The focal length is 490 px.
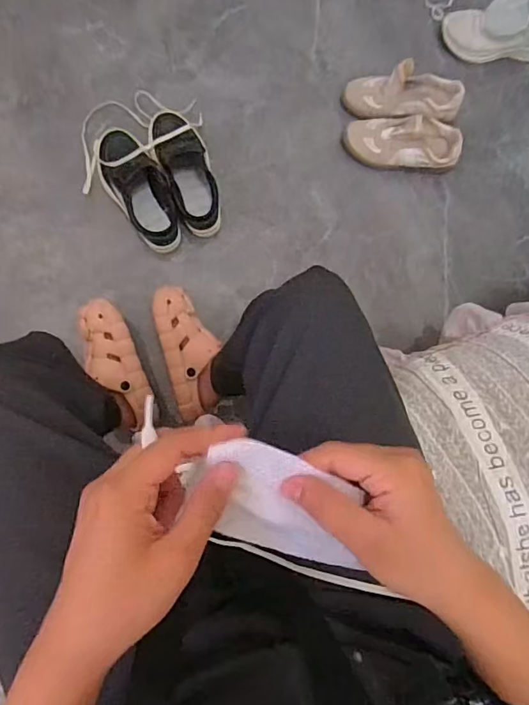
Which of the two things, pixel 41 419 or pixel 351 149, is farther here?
pixel 351 149

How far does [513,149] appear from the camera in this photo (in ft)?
3.361

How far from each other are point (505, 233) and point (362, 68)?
0.482 meters

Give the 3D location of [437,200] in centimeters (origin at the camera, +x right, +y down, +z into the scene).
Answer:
(35.4, -31.1, 99.4)

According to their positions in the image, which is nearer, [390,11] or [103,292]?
[103,292]

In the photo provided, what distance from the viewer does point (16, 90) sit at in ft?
3.186

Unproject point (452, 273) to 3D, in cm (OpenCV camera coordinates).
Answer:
(38.0, -15.9, 98.3)

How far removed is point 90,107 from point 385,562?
1.021 metres

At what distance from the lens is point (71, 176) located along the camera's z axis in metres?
0.954

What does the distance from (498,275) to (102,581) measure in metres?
0.988

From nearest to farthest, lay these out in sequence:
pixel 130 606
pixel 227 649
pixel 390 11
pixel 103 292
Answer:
pixel 130 606
pixel 227 649
pixel 103 292
pixel 390 11

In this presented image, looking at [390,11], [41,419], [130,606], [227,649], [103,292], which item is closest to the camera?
[130,606]

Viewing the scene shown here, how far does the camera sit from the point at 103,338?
2.690 ft

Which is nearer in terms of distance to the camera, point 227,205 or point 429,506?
point 429,506

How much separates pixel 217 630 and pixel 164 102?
3.139 ft

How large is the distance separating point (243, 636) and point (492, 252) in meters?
0.904

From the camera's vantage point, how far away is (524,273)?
99.6cm

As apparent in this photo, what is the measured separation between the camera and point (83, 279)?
3.077ft

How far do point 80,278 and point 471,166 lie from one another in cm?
81.2

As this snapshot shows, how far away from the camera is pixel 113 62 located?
0.979m

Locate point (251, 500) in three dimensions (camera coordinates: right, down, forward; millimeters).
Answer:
(-7, 80, 263)

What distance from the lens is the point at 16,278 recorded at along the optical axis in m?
0.924

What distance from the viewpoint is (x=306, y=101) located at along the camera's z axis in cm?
101.0
